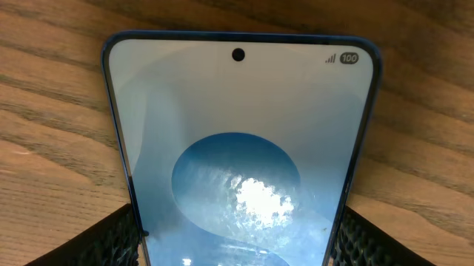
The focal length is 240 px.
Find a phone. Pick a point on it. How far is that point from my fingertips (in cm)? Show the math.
Where the fingertips would meet: pixel (236, 218), depth ≈ 9.5 cm
Phone: pixel (241, 106), depth ≈ 7.2 cm
Forward = object depth - fingertip depth = 7.2 - 9.5 = -2.3 cm
Right of the fingertips ≈ 0.2 cm
Down from the fingertips ≈ -4.2 cm
Straight-line distance = √(forward² + right² + down²) = √((-2.3)² + 0.2² + (-4.2)²) = 4.8 cm
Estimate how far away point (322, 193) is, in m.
0.085
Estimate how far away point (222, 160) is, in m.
0.080
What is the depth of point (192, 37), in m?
0.067
